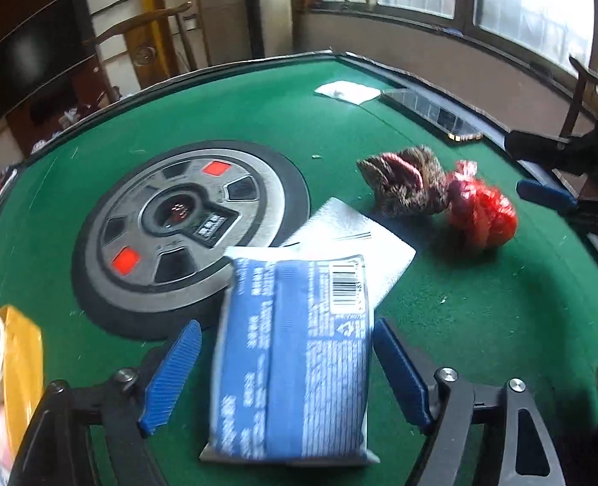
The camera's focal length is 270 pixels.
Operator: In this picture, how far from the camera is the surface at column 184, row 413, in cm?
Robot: 11.4 centimetres
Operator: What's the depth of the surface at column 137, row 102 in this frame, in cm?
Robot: 42.8 centimetres
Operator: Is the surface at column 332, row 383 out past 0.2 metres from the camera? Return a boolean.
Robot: false
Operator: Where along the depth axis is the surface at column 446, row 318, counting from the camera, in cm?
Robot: 14.7 centimetres
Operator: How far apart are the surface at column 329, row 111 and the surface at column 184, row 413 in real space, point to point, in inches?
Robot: 14.5 inches
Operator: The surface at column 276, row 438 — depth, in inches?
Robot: 3.4 inches
